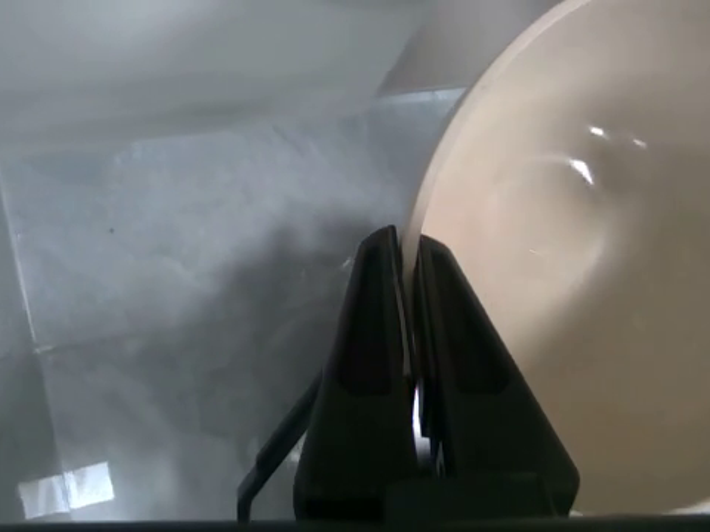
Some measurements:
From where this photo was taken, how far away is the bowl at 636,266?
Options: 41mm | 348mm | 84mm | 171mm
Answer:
171mm
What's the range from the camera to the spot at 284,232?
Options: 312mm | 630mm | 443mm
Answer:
630mm
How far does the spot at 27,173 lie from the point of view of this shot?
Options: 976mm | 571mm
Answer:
571mm
